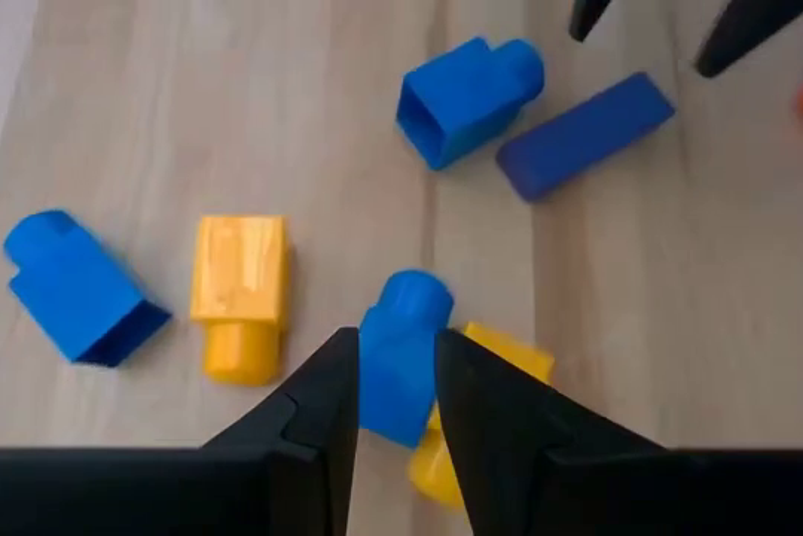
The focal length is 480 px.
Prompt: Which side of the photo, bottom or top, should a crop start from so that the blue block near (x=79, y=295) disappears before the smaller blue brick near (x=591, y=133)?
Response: bottom

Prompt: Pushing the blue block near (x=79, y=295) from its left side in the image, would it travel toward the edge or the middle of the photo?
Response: the middle

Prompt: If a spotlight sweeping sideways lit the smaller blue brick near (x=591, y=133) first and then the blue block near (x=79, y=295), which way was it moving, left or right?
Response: left

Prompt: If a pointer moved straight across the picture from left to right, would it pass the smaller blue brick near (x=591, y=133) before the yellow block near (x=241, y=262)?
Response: no

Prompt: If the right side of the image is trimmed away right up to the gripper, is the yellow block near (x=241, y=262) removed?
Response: no

